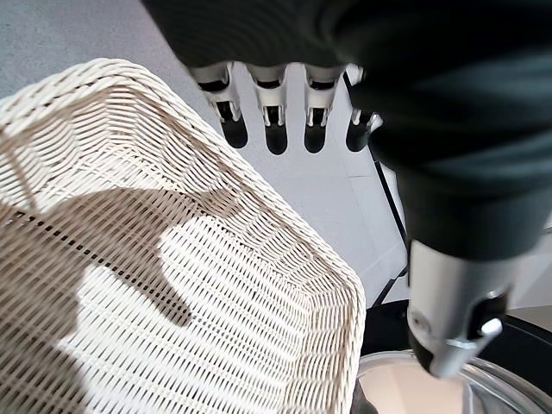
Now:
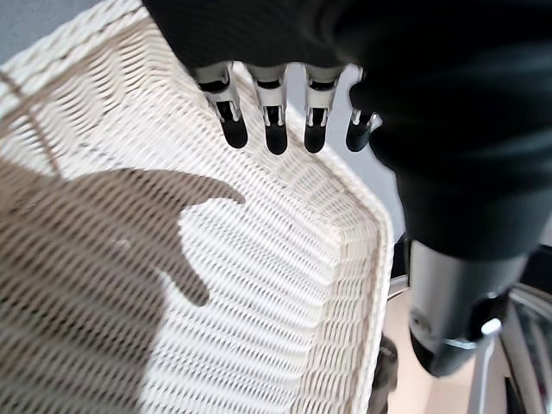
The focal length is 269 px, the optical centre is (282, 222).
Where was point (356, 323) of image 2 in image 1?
[322, 410]
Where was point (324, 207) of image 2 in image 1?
[293, 272]
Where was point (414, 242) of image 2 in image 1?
on the gripper
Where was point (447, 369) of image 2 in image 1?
on the gripper
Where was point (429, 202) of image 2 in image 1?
on the gripper
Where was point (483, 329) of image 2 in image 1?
on the gripper
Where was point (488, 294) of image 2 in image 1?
on the gripper
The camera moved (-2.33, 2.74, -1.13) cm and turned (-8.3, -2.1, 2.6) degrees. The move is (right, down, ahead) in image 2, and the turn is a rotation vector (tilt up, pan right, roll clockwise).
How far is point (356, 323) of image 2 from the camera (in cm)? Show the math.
Match in image 1: (322, 410)
Lens distortion: small
Without the rotation = (322, 410) rotated by (8.3, 2.1, -2.6) degrees = (335, 356)
Parallax in y = 356 − 323 = 33 px
Pixels from centre = 356 − 222 = 134 px
Depth = (focal length × move down − pixels from centre × move ahead) ÷ parallax = (269 × 2.74 − 134 × (-1.13)) ÷ 33 = (737.06 − (-151.42)) ÷ 33 = 888.48 ÷ 33 = 26.9 cm
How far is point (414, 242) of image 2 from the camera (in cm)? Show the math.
Match in image 1: it moves with the camera, so can't triangulate
Depth ≈ 7.0 cm
